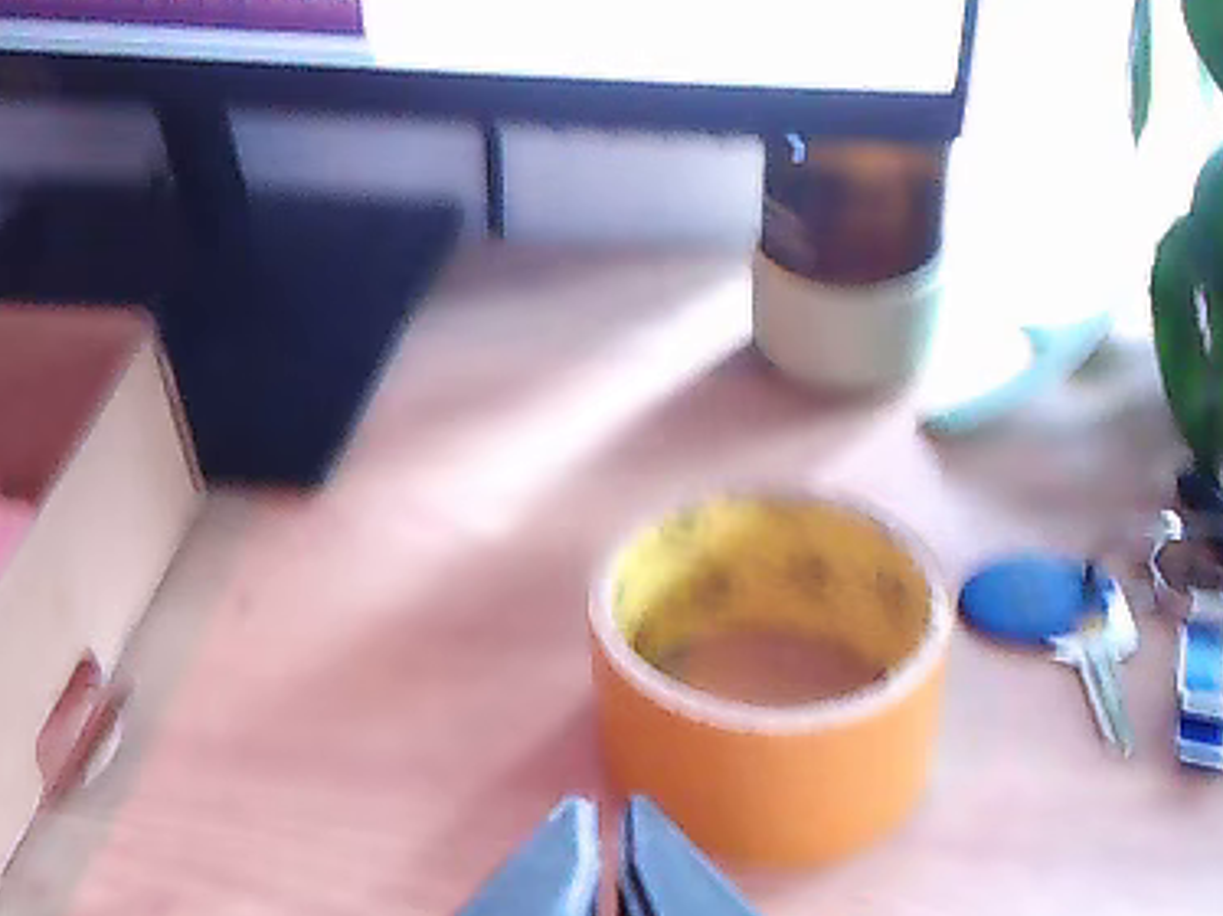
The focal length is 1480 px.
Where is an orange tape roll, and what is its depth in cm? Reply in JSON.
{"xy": [789, 754], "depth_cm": 33.9}
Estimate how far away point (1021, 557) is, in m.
0.444
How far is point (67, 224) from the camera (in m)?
0.621
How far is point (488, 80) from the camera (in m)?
0.436
